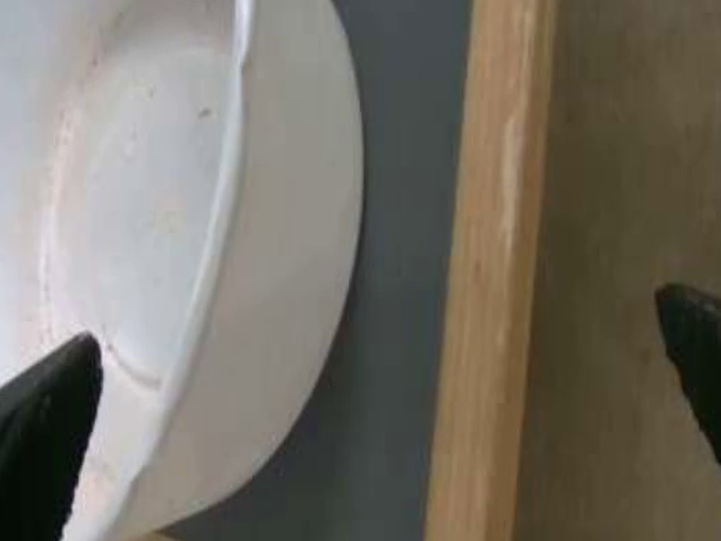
What's the difference between how far pixel (75, 199) is and how far pixel (512, 250) is from the camera, in centimetres? Answer: 9 centimetres
Next: pixel (519, 189) or pixel (57, 254), which is closer to the camera? Answer: Pixel (519, 189)
Along the viewing direction, how far away is the spot @ (70, 155), in centimetres? Answer: 30 centimetres
the depth at pixel (689, 69), in centimetres? Answer: 92 centimetres
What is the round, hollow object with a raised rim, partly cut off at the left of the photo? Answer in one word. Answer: Bowl
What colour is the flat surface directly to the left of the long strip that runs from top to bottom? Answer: It is dark grey.
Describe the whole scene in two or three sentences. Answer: A white bowl with some small brownish marks inside sits on a dark grey surface at the left. A light wooden strip runs from the top to the bottom of the photo, with a plain brownish surface to its right. Two dark gripper fingertips reach in from the left and right edges.
